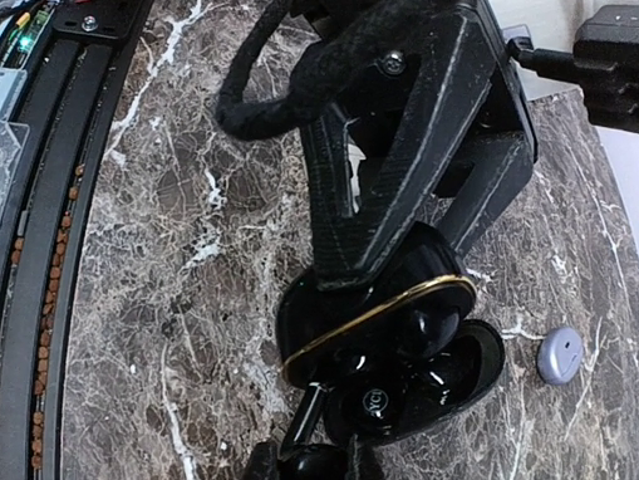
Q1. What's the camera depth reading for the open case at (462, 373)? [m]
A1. 0.101 m

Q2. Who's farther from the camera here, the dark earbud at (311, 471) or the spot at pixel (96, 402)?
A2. the spot at pixel (96, 402)

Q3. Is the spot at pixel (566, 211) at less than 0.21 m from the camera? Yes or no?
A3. no

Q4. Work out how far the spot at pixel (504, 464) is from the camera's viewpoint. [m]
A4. 0.307 m

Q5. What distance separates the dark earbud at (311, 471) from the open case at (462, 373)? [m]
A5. 0.045 m

